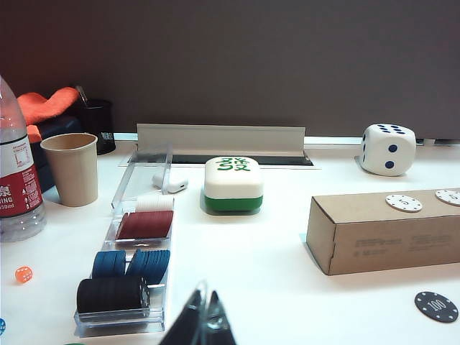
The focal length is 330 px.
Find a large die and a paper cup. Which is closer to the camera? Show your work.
Large die: pixel (387, 154), depth ≈ 60.7 cm
Paper cup: pixel (70, 152), depth ≈ 44.8 cm
Depths: 44.8 < 60.7
Closer: paper cup
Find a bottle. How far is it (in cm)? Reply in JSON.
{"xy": [23, 219], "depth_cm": 40.0}
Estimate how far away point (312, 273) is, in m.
0.368
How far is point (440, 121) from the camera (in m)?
0.760
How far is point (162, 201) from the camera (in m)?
0.432
